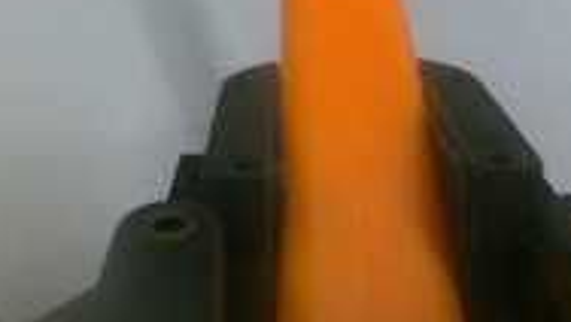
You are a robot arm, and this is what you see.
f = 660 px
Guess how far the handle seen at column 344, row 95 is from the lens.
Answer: about 87 mm
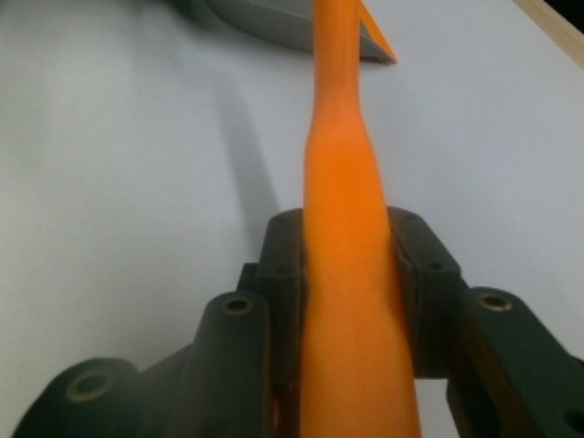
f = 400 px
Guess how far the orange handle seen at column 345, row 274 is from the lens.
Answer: about 81 mm
